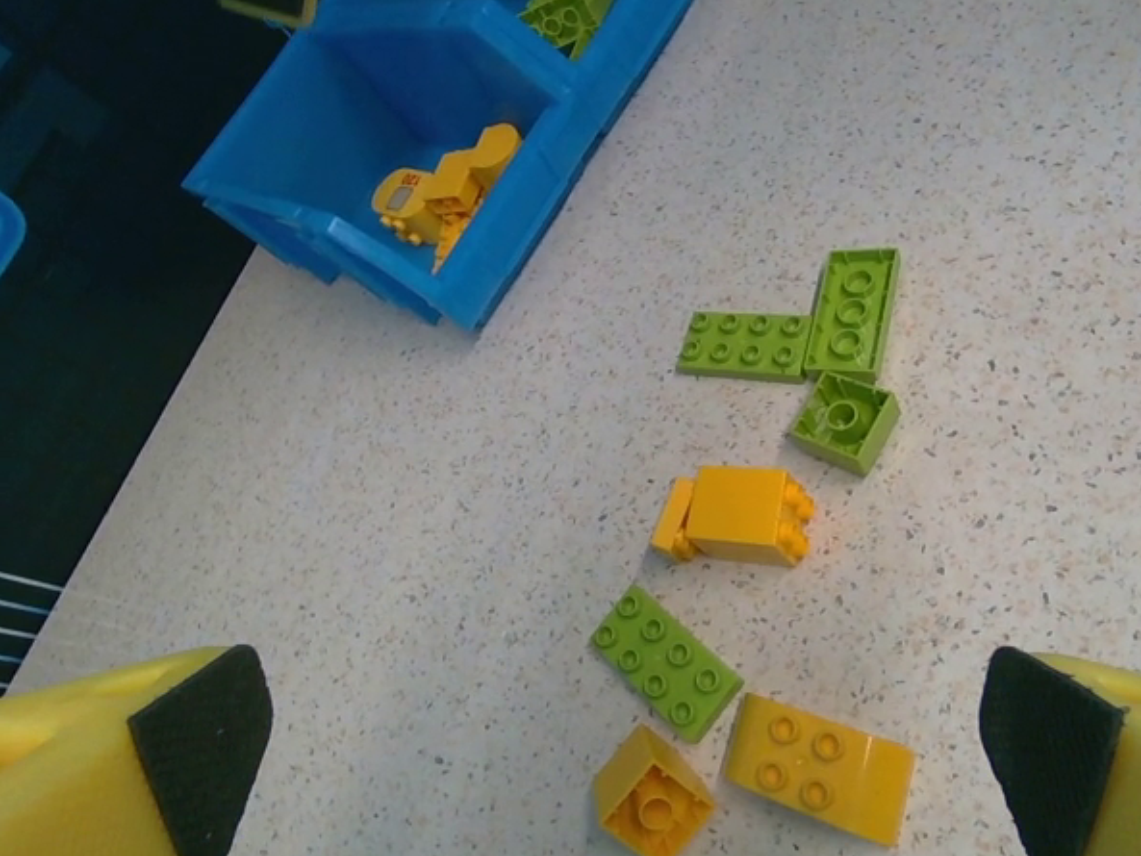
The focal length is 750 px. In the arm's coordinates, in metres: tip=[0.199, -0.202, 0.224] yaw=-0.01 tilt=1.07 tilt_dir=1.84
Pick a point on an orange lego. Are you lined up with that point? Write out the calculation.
Orange lego: at (834, 772)
Where the gripper would land if it went straight down: (904, 795)
Error right in the picture ≈ -0.020 m
Error up in the picture ≈ 0.007 m
Picture right, in the arm's axes = (cos(yaw), sin(yaw)) = (cos(-0.01), sin(-0.01)) = (1.000, -0.010)
Picture up, in the arm's axes = (-sin(yaw), cos(yaw)) = (0.010, 1.000)
Move = error right × picture right + error up × picture up = -0.020 × (1.000, -0.010) + 0.007 × (0.010, 1.000) = (-0.020, 0.007) m
Goal = tip + move = (0.199, -0.202) + (-0.020, 0.007) = (0.179, -0.195) m
Length of the move = √((-0.020)² + 0.007²) = 0.021 m
Lined up (within 0.02 m)? 0.021 ≥ 0.02, so no
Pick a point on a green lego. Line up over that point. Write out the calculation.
Green lego: at (687, 685)
Where the gripper would land if it went straight down: (904, 795)
Error right in the picture ≈ -0.076 m
Error up in the picture ≈ 0.041 m
Picture right, in the arm's axes = (cos(yaw), sin(yaw)) = (cos(-0.01), sin(-0.01)) = (1.000, -0.010)
Picture up, in the arm's axes = (-sin(yaw), cos(yaw)) = (0.010, 1.000)
Move = error right × picture right + error up × picture up = -0.076 × (1.000, -0.010) + 0.041 × (0.010, 1.000) = (-0.076, 0.042) m
Goal = tip + move = (0.199, -0.202) + (-0.076, 0.042) = (0.123, -0.160) m
Length of the move = √((-0.076)² + 0.042²) = 0.087 m
Lined up to begin with (within 0.02 m)? 0.087 ≥ 0.02, so no
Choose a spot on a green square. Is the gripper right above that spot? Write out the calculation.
Green square: at (847, 420)
Where the gripper would land if it went straight down: (904, 795)
Error right in the picture ≈ 0.003 m
Error up in the picture ≈ 0.141 m
Picture right, in the arm's axes = (cos(yaw), sin(yaw)) = (cos(-0.01), sin(-0.01)) = (1.000, -0.010)
Picture up, in the arm's axes = (-sin(yaw), cos(yaw)) = (0.010, 1.000)
Move = error right × picture right + error up × picture up = 0.003 × (1.000, -0.010) + 0.141 × (0.010, 1.000) = (0.004, 0.141) m
Goal = tip + move = (0.199, -0.202) + (0.004, 0.141) = (0.203, -0.061) m
Length of the move = √(0.004² + 0.141²) = 0.141 m
Lined up (within 0.02 m)? 0.141 ≥ 0.02, so no
